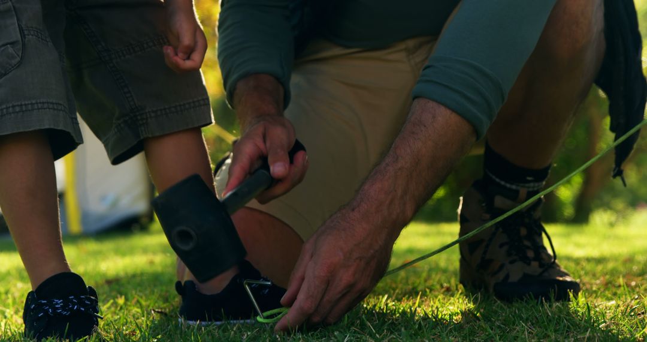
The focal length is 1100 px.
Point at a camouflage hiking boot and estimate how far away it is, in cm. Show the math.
Position in the image: (509, 251)
Endpoints: (461, 198), (556, 299)
Span in pixels = sqrt((556 - 461)**2 + (299 - 198)**2) = 139 px
True span ~ 21.2 cm
Depth = focal length * true span / span in pixels = 1100 * 21.2 / 139 = 167.8 cm
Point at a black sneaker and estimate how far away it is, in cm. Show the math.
Position in the image: (231, 299)
Endpoints: (180, 308), (284, 289)
Span in pixels = sqrt((284 - 180)**2 + (308 - 289)**2) = 106 px
True span ~ 14.7 cm
Depth = focal length * true span / span in pixels = 1100 * 14.7 / 106 = 152.5 cm
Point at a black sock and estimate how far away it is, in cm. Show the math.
Position in the image: (511, 177)
Endpoints: (483, 166), (542, 188)
Span in pixels = sqrt((542 - 483)**2 + (188 - 166)**2) = 63 px
True span ~ 9.7 cm
Depth = focal length * true span / span in pixels = 1100 * 9.7 / 63 = 169.4 cm
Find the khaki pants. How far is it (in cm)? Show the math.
Position in the image: (342, 122)
Endpoints: (284, 221), (410, 39)
Span in pixels = sqrt((410 - 284)**2 + (221 - 39)**2) = 221 px
True span ~ 37.2 cm
Depth = focal length * true span / span in pixels = 1100 * 37.2 / 221 = 185.2 cm
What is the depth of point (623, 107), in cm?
169.3
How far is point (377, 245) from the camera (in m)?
1.345
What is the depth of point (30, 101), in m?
1.453
